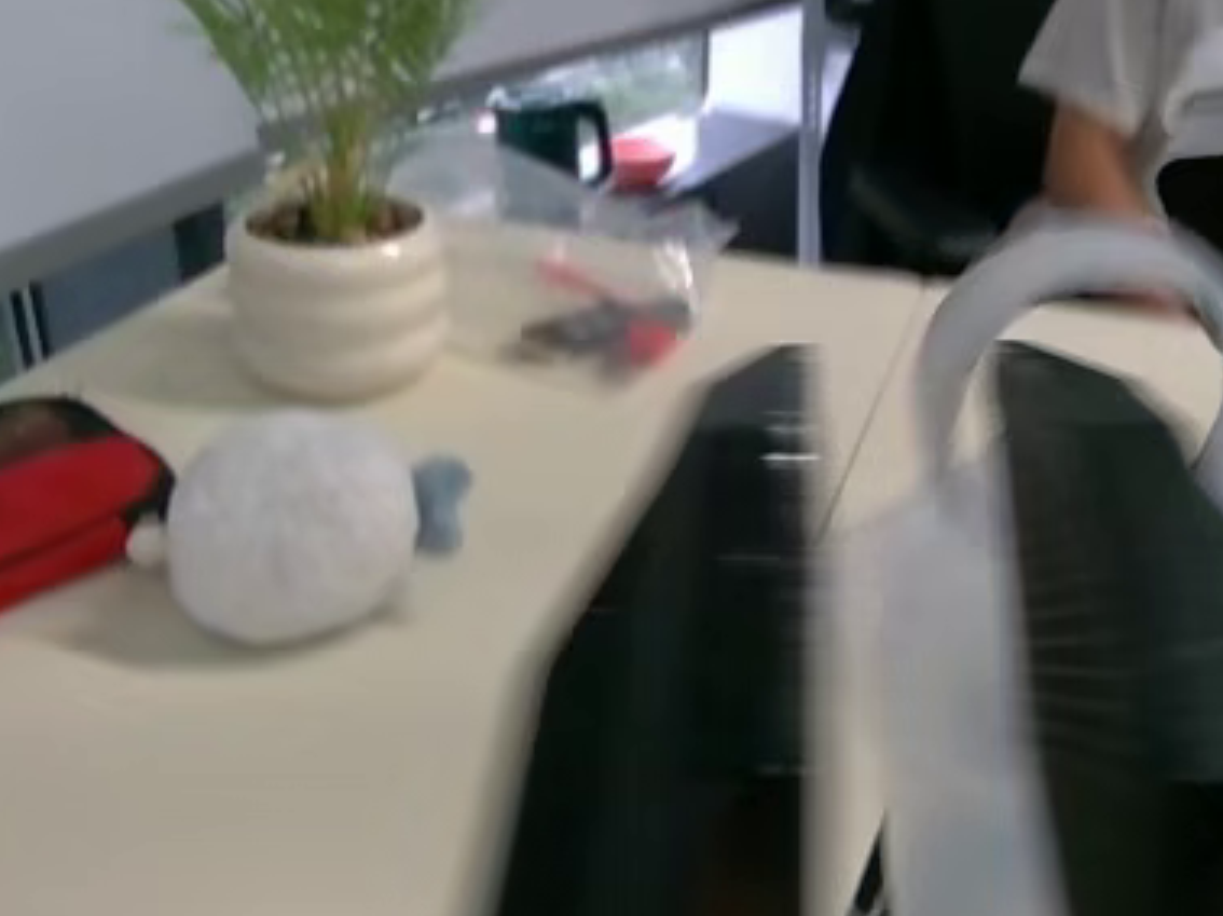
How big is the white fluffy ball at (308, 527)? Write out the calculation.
True span ~ 7.4 cm
Edges: (166, 527), (415, 527)
Apparent span = 415 - 166 = 249 px
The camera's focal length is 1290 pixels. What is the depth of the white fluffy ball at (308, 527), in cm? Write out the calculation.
Depth = focal length * true span / apparent span = 1290 * 7.4 / 249 = 38.3 cm
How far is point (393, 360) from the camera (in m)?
0.56
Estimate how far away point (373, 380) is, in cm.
55.8
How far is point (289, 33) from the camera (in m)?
0.49
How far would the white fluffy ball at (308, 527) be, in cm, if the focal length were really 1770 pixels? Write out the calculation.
Depth = focal length * true span / apparent span = 1770 * 7.4 / 249 = 52.6 cm
